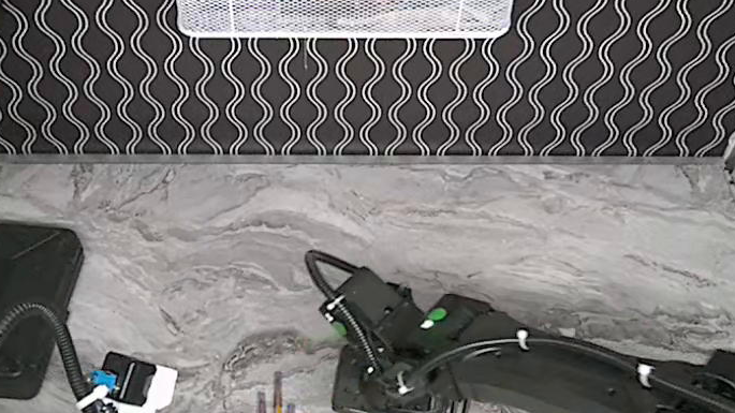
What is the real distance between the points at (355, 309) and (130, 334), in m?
0.42
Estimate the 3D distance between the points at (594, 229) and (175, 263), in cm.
60.0
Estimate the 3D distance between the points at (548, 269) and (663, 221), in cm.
20.4
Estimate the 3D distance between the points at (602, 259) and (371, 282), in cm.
52.9
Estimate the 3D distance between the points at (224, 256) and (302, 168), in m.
0.20
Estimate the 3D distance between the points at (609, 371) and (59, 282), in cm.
71.7
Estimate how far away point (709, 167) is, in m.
1.24
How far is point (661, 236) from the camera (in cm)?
114.8
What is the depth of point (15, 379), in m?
0.94
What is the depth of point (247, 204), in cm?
117.6
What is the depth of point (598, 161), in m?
1.27
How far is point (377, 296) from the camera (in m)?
0.72
